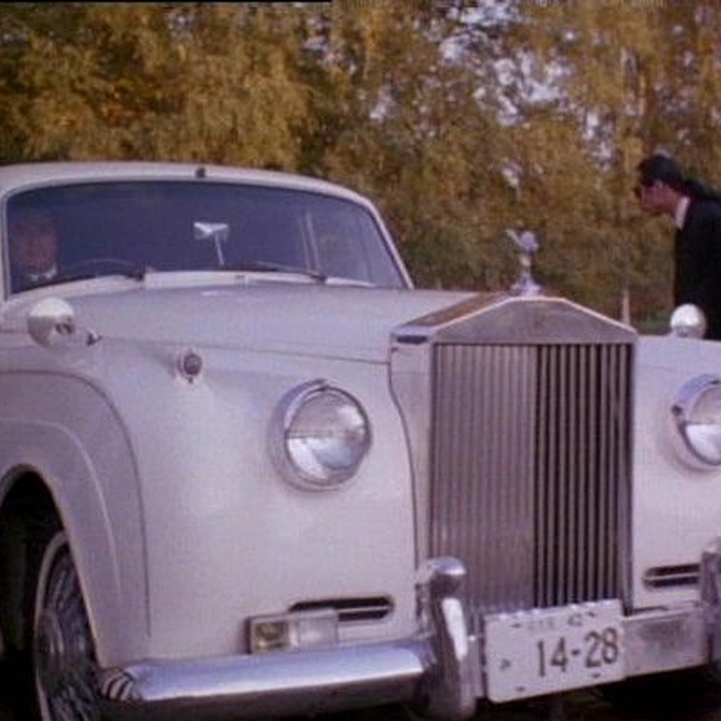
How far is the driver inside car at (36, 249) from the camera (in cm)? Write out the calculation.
Edge pixels: (31, 209), (35, 288)
Real size ~ 25.1 cm
Apparent size = sqrt((35 - 31)**2 + (288 - 209)**2) = 79 px
Focal length ~ 1330 px
Distance from the camera = focal length * real size / apparent size = 1330 * 25.1 / 79 = 422.6 cm
